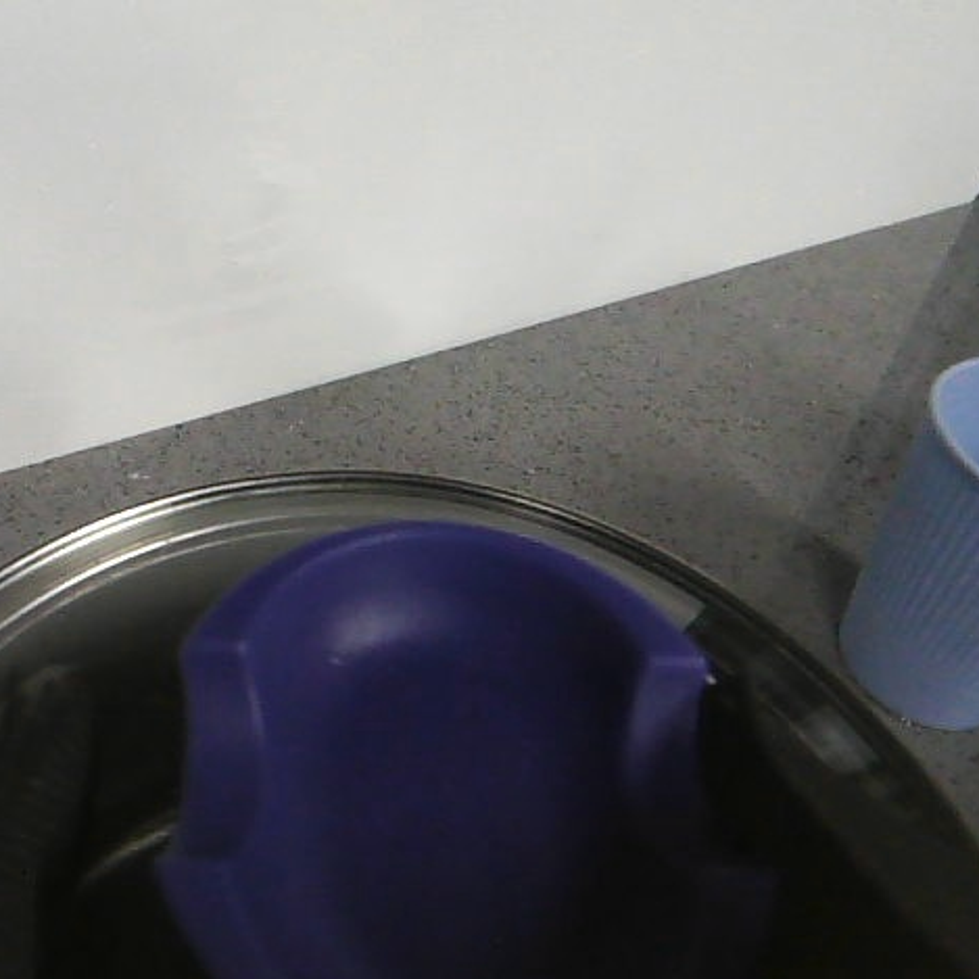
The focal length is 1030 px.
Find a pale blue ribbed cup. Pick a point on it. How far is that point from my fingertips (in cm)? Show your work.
Where the fingertips would meet: at (386, 752), depth ≈ 11.6 cm
Pale blue ribbed cup: at (946, 635), depth ≈ 31.5 cm
Forward = object depth - fingertip depth = 31.5 - 11.6 = 19.9 cm
Right of the fingertips ≈ 16.9 cm
Down from the fingertips ≈ 2.0 cm
Distance = √(forward² + right² + down²) = √(19.9² + 16.9² + 2.0²) = 26.2 cm
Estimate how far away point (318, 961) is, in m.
0.091
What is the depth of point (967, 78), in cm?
56.1
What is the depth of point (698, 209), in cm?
51.1
